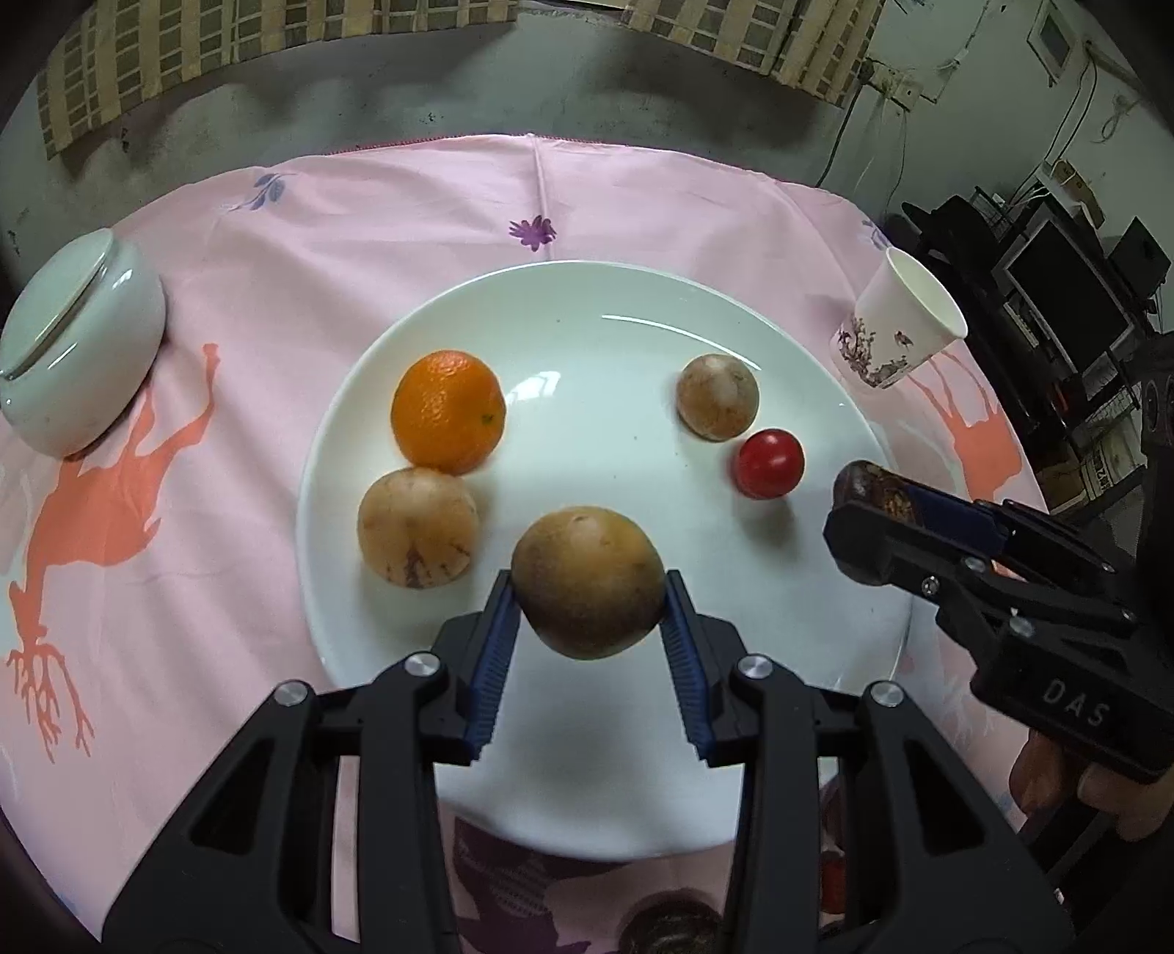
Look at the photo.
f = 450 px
<question>If this photo were printed on thin paper and viewed from the front, which side would the dark red tomato at (768, 465) be on, right or left?
1: left
2: right</question>
<answer>2</answer>
<question>If a divider is placed between the dark red tomato at (768, 465) and the round brown fruit at (588, 574), on which side of it in the image does the round brown fruit at (588, 574) end up, left or right?
1: right
2: left</question>
<answer>2</answer>
